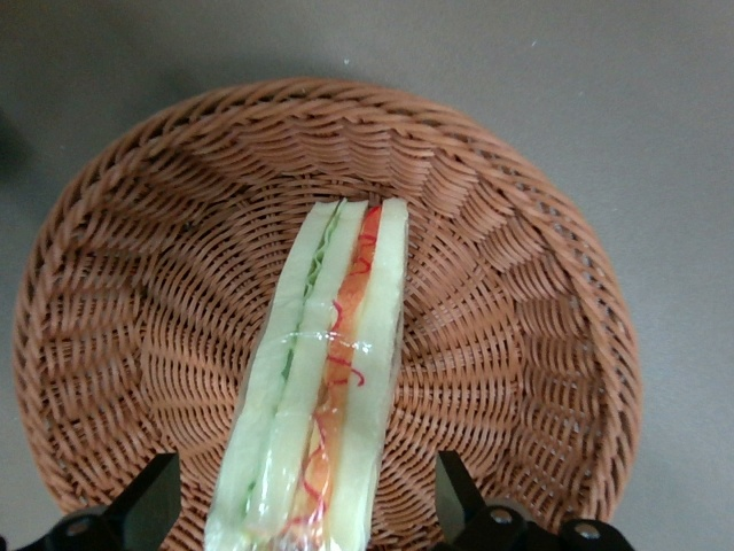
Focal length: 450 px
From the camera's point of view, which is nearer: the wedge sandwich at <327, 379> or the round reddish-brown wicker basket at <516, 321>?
The wedge sandwich

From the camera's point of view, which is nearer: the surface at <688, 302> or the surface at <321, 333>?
The surface at <321, 333>

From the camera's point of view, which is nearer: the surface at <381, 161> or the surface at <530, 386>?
The surface at <381, 161>

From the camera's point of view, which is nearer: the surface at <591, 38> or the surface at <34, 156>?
The surface at <591, 38>

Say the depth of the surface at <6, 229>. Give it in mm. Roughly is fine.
256mm

